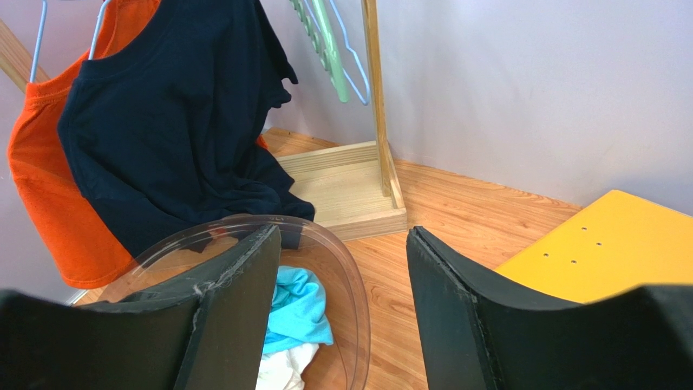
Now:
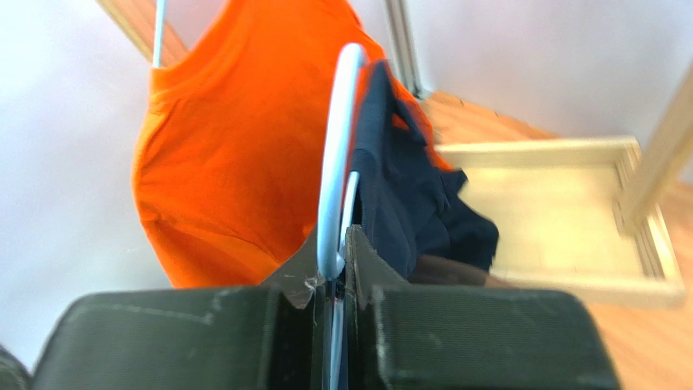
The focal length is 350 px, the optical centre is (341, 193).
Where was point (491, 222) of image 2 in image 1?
[309, 202]
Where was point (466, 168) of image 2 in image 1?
[290, 173]
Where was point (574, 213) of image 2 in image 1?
[357, 189]
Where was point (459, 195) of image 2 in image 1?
[288, 189]
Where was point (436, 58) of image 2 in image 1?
hidden
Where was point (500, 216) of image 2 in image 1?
[312, 199]
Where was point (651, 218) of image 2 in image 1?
[391, 179]
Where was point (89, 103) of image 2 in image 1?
out of view
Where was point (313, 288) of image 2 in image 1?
on the gripper
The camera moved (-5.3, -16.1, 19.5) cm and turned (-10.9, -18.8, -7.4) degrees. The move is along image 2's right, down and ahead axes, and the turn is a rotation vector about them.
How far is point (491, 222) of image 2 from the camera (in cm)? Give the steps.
In image 1: (309, 202)
Lens distortion: small
Without the rotation = (309, 202) rotated by (10.9, 18.8, 7.4) degrees = (429, 137)
Parallax in y = 137 - 222 = -85 px
Pixels from centre = 137 - 193 = -56 px
Depth = (focal length * move down - pixels from centre * move ahead) / parallax = (350 * (-16.1) - (-56) * 19.5) / (-85) = (-5635 - (-1092)) / (-85) = -4543 / (-85) = 53.4 cm
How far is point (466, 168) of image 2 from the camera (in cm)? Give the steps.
In image 1: (290, 173)
Lens distortion: small
Without the rotation = (290, 173) rotated by (10.9, 18.8, 7.4) degrees = (414, 105)
Parallax in y = 105 - 168 = -63 px
Pixels from centre = 105 - 193 = -88 px
Depth = (focal length * move down - pixels from centre * move ahead) / parallax = (350 * (-16.1) - (-88) * 19.5) / (-63) = (-5635 - (-1716)) / (-63) = -3919 / (-63) = 62.2 cm
